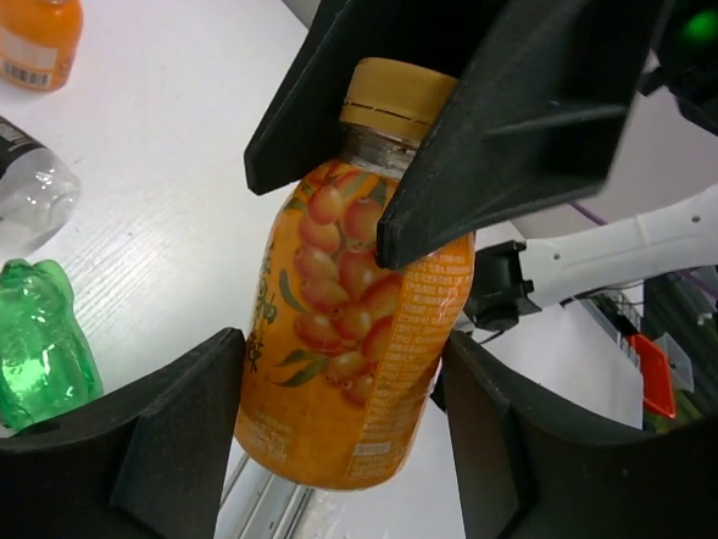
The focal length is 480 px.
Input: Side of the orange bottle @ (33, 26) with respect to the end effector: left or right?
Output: Left
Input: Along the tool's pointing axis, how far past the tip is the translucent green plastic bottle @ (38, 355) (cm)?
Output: 8.0 centimeters
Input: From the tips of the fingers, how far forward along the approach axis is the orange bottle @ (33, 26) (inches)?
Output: 11.6 inches
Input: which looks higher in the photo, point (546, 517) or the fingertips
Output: The fingertips
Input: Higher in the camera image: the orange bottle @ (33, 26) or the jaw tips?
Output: The orange bottle @ (33, 26)
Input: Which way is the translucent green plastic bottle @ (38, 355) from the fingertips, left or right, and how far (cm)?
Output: 20.6 centimeters left
